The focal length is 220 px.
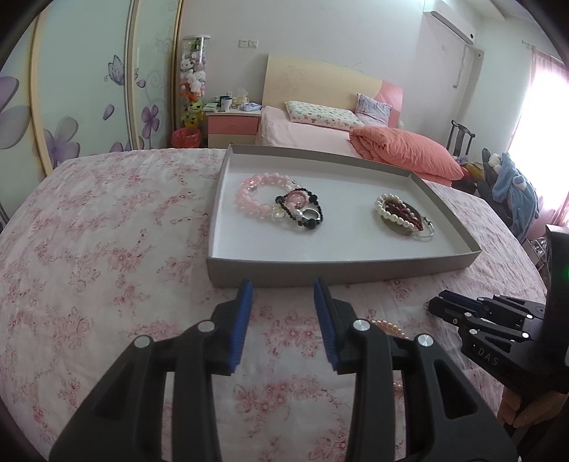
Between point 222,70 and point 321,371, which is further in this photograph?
point 222,70

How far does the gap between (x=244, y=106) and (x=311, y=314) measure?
1.958 metres

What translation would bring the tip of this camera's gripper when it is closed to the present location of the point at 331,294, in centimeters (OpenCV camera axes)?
(4.0, 1.7, 4.3)

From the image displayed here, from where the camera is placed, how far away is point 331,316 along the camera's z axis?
0.275ft

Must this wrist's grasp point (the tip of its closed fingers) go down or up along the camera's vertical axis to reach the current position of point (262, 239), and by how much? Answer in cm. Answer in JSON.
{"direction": "up", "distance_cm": 2.7}

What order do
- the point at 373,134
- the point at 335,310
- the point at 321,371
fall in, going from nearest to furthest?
the point at 335,310
the point at 321,371
the point at 373,134

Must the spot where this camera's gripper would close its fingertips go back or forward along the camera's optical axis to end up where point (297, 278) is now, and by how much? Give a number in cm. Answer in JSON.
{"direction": "forward", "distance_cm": 3.2}

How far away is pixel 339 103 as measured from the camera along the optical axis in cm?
186.3

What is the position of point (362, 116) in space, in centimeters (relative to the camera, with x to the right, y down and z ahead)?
(77.9, -114.0, 183.3)

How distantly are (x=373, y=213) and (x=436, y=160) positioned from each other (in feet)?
3.922

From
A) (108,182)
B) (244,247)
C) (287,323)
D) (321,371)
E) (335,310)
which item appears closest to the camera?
(335,310)

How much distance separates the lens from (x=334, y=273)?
164 mm

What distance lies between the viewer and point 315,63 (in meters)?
1.582

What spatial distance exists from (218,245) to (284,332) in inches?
3.78

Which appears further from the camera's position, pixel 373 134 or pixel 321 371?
pixel 373 134

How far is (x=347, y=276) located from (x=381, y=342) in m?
0.108

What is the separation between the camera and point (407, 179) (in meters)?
0.351

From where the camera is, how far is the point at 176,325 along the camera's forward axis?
0.432 feet

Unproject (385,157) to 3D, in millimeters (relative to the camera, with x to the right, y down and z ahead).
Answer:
(557, -409, 1058)

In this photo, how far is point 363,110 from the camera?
5.971 feet

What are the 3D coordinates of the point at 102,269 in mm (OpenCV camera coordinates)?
(-165, 34, 146)

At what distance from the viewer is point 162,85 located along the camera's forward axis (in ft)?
4.374

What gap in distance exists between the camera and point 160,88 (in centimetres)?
131.6

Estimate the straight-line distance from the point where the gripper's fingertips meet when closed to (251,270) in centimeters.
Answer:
2.9

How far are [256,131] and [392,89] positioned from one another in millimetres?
1556

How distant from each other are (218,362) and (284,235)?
0.160 m

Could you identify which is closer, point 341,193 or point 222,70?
point 341,193
